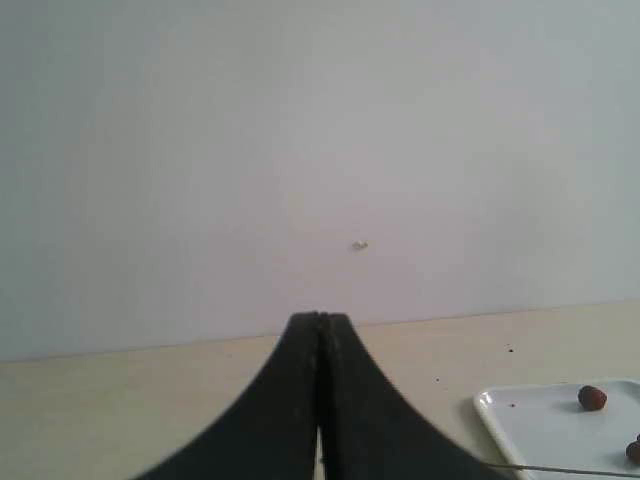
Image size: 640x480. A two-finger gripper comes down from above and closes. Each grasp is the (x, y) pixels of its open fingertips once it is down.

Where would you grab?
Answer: [[566, 399], [618, 411]]

